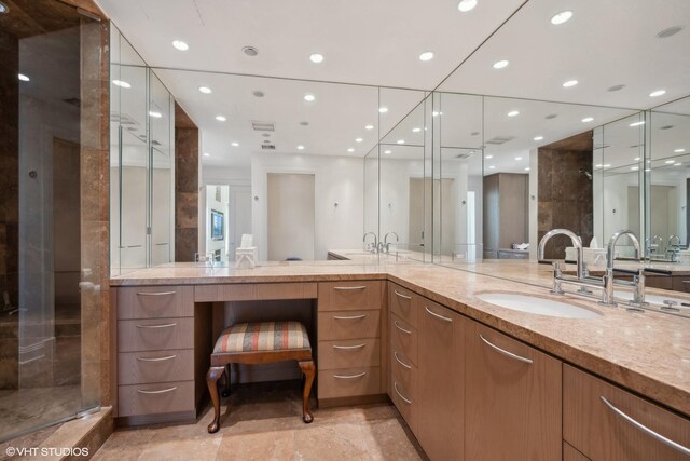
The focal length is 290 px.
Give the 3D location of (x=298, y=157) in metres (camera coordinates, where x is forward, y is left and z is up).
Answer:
(3.04, 0.50, 0.78)

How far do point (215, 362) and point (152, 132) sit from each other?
1.94m

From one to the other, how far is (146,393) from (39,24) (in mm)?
2437

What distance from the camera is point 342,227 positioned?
11.8 ft

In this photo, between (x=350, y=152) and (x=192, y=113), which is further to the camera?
(x=350, y=152)

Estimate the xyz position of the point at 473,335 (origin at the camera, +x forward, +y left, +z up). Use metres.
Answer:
(1.08, -0.49, -0.40)

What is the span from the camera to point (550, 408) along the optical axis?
76 centimetres

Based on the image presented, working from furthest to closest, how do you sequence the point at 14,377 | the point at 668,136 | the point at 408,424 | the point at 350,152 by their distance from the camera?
the point at 350,152
the point at 14,377
the point at 408,424
the point at 668,136

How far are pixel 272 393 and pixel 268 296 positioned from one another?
876 millimetres

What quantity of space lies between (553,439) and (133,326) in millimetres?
2108

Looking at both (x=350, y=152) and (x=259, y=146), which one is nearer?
(x=259, y=146)

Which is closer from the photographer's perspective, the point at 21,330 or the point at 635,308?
the point at 635,308

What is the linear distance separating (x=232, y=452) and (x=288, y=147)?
8.23 ft

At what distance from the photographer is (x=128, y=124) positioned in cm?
206

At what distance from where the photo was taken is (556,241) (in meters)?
1.54

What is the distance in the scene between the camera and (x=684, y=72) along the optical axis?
3.06ft

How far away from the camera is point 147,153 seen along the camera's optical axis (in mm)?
2307

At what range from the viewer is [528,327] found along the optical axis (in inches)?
33.2

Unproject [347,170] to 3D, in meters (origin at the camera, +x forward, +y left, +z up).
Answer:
(3.46, -0.03, 0.73)

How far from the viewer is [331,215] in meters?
3.45

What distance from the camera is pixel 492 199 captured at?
2057 millimetres

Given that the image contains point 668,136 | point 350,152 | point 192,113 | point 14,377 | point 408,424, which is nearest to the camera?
point 668,136

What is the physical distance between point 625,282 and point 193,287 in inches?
86.9
